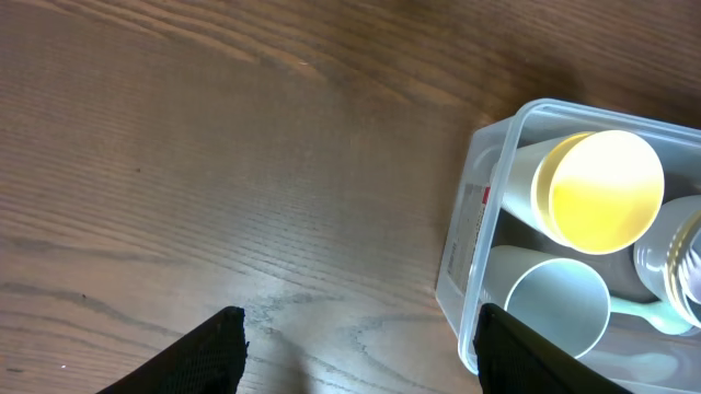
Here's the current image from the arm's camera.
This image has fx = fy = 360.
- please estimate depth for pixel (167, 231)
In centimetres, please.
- 30.9cm
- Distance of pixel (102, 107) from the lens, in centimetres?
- 29.4cm
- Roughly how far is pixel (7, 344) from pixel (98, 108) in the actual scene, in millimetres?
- 223mm
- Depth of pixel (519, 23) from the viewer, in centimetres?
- 30.9cm
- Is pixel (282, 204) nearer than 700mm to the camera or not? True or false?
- True
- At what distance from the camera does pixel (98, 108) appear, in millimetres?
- 294mm
